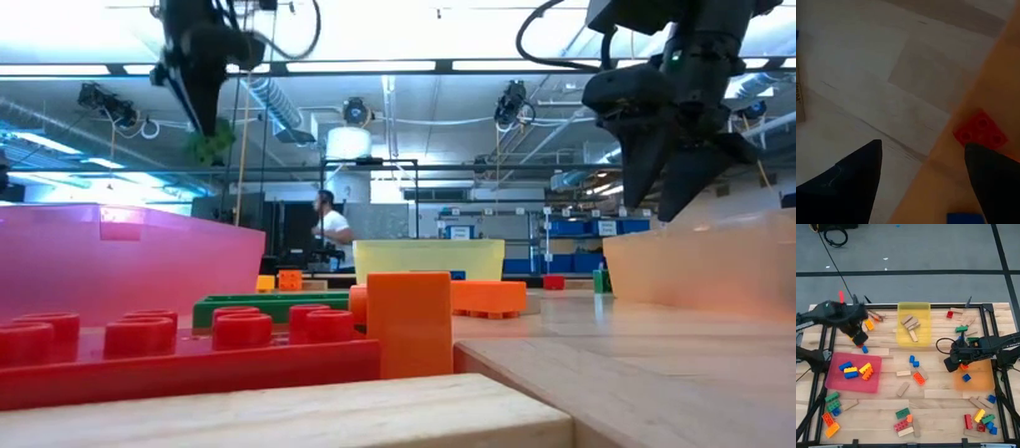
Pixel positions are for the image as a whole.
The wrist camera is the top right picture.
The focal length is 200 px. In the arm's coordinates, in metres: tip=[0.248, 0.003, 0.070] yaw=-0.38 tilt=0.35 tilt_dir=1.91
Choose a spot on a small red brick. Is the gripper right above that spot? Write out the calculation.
Small red brick: at (980, 133)
Spot straight below the gripper: (938, 124)
Gap right in the picture: about 0.034 m
Gap up in the picture: about -0.005 m
Picture right, in the arm's axes = (cos(yaw), sin(yaw)) = (cos(-0.38), sin(-0.38)) = (0.929, -0.371)
Picture up, in the arm's axes = (-sin(yaw), cos(yaw)) = (0.371, 0.929)
Move = gap right * picture right + gap up * picture up = 0.034 * (0.929, -0.371) + (-0.005) * (0.371, 0.929) = (0.030, -0.017) m
New position = tip + move = (0.248, 0.003) + (0.030, -0.017) = (0.278, -0.014) m
Length of the move = sqrt(0.030^2 + (-0.017)^2) = 0.034 m
Lined up (within 0.02 m)? 0.034 >= 0.02, so no
